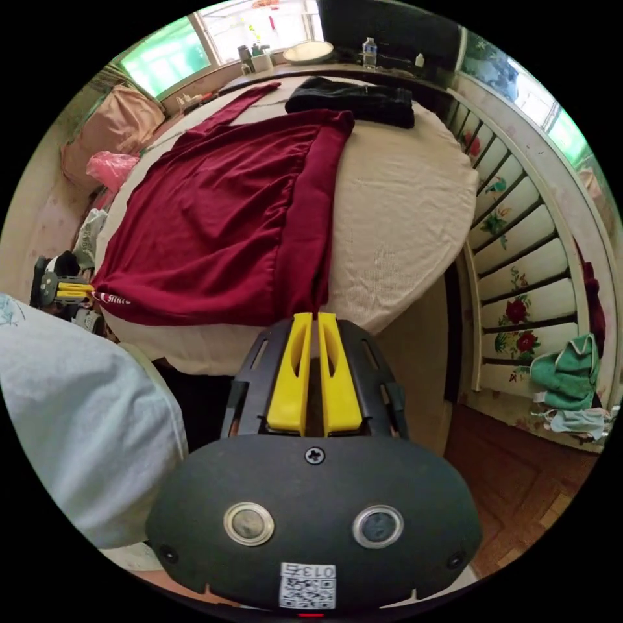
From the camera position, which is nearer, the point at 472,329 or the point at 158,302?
the point at 158,302

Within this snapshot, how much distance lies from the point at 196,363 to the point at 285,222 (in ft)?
0.694

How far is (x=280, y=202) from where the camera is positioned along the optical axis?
20.7cm

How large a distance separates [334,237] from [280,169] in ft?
0.494

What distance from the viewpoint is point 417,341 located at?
0.877 meters

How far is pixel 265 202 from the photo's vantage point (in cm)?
21.2

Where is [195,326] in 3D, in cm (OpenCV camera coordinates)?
(-15.4, 1.2, 21.0)

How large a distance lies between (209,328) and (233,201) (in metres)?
0.189

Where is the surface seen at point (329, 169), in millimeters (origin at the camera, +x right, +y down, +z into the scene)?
(24, -216, 216)

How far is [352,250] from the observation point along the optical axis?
210 millimetres

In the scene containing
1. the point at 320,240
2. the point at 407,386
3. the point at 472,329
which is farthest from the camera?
the point at 407,386

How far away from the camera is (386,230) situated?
0.687ft

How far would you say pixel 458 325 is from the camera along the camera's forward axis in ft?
2.431

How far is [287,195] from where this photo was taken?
206 mm

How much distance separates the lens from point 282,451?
1.78 inches

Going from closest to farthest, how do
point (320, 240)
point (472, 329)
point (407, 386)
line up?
point (320, 240) → point (472, 329) → point (407, 386)

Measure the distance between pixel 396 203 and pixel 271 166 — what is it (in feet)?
0.654

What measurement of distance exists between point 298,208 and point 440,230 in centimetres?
19.9

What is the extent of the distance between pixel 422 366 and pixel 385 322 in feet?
2.823

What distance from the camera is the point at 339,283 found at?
0.676 feet

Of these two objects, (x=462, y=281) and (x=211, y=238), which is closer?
(x=211, y=238)

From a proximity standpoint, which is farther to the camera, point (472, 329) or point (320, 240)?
point (472, 329)

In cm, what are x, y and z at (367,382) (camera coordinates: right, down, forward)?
(2.3, 2.8, 7.3)
